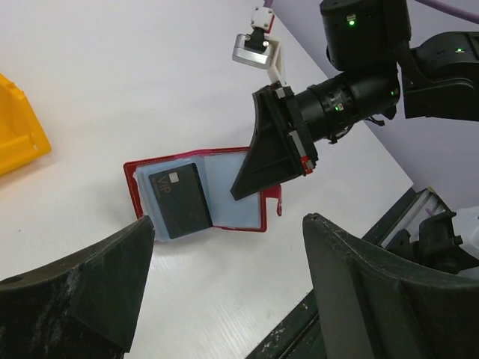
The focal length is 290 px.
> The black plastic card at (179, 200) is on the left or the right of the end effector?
left
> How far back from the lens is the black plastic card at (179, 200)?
33.5 cm
